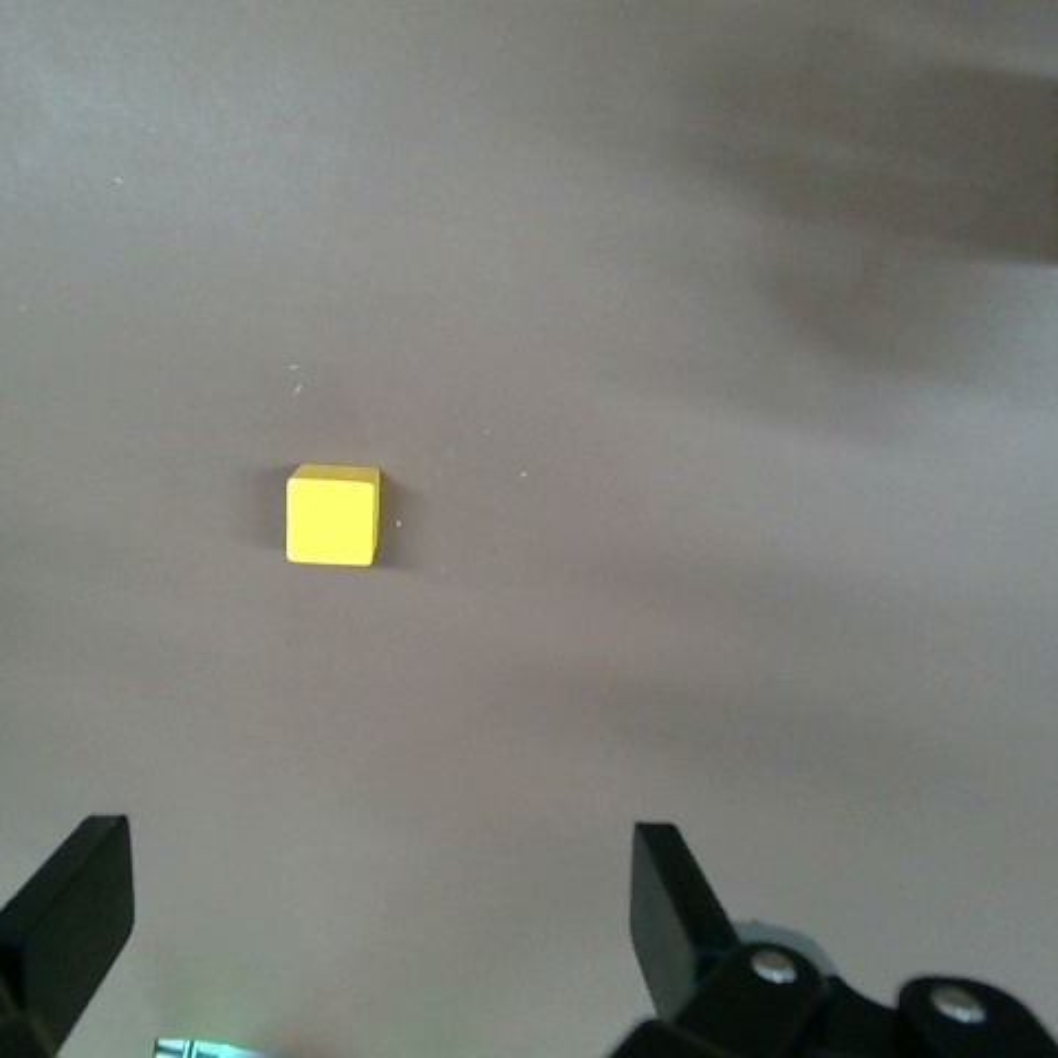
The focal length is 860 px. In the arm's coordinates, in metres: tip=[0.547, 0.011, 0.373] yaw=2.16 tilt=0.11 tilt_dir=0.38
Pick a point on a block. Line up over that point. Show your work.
Block: pixel (336, 501)
Going straight down, the gripper lands at: (436, 492)
Offset right in the image ≈ -0.055 m
Offset up in the image ≈ 0.004 m
Image right, in the arm's axes = (cos(yaw), sin(yaw)) = (cos(2.16), sin(2.16)) = (-0.556, 0.831)
Image up, in the arm's axes = (-sin(yaw), cos(yaw)) = (-0.831, -0.556)
Move = offset right × image right + offset up × image up = -0.055 × (-0.556, 0.831) + 0.004 × (-0.831, -0.556) = (0.027, -0.048) m
Target = tip + move = (0.547, 0.011) + (0.027, -0.048) = (0.574, -0.037) m
Distance to move = √(0.027² + (-0.048)²) = 0.055 m
Lined up before moving (within 0.02 m)? 0.055 ≥ 0.02, so no
